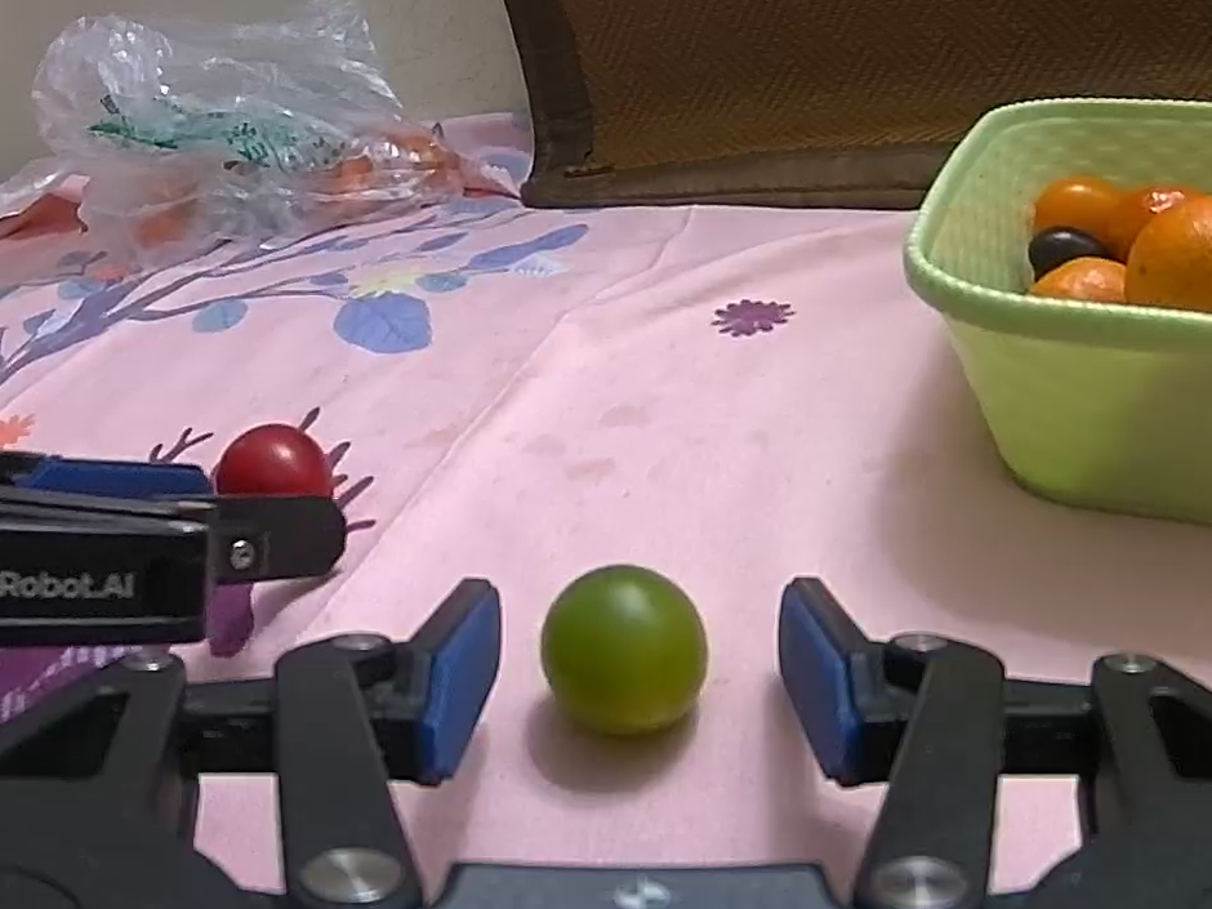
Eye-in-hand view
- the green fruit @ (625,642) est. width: 3 cm
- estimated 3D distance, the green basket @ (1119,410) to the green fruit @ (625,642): 10 cm
